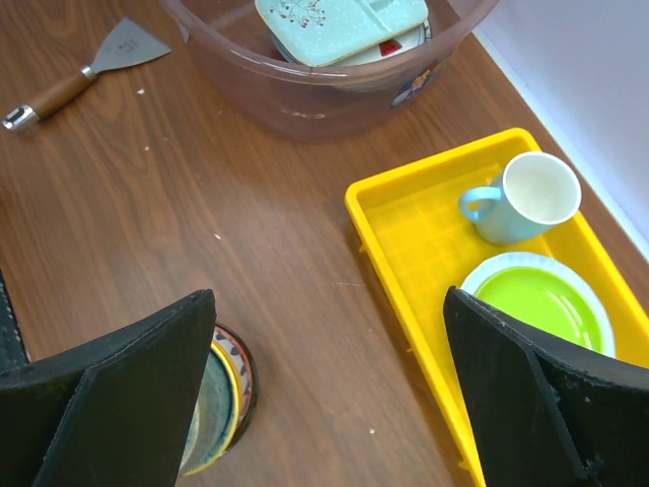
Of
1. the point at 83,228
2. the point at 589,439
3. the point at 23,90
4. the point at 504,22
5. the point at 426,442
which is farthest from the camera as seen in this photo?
the point at 504,22

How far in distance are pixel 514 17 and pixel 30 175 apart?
0.678m

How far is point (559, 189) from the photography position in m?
0.416

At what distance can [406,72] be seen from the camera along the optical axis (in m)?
0.412

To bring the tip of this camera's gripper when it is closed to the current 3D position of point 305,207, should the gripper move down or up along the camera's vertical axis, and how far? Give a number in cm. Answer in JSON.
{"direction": "up", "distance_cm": 7.0}

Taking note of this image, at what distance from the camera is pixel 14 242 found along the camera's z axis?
44.6 cm

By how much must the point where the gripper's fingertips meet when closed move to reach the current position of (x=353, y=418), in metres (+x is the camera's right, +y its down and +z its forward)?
(0.023, 0.160, 0.271)

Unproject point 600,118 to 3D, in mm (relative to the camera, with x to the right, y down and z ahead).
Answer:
(355, -174, 521)

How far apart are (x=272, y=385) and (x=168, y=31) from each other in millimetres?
500

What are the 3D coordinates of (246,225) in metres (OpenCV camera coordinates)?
(-0.102, -0.029, 0.476)

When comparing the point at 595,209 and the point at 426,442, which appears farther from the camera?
the point at 595,209

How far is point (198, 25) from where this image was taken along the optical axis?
364 millimetres

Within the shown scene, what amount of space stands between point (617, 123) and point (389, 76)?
31.8 centimetres

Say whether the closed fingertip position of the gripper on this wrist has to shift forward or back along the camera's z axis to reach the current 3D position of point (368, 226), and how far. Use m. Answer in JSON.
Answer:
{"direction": "forward", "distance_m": 0.274}

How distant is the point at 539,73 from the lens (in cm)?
57.1

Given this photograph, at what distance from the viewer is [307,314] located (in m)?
0.450

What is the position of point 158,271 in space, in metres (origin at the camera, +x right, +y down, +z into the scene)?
(-0.197, 0.025, 0.450)

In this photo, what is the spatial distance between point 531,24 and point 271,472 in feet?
2.148

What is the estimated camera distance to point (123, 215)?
0.467m

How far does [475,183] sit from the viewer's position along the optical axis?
519mm

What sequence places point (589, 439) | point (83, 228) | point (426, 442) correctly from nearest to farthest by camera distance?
point (589, 439), point (426, 442), point (83, 228)

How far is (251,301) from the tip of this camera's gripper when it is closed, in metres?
0.315

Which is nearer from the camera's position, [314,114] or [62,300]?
[62,300]

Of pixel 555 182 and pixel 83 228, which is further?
pixel 83 228

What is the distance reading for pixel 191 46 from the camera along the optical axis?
0.519m

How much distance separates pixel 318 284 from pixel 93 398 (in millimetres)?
389

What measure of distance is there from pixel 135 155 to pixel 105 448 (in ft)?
1.594
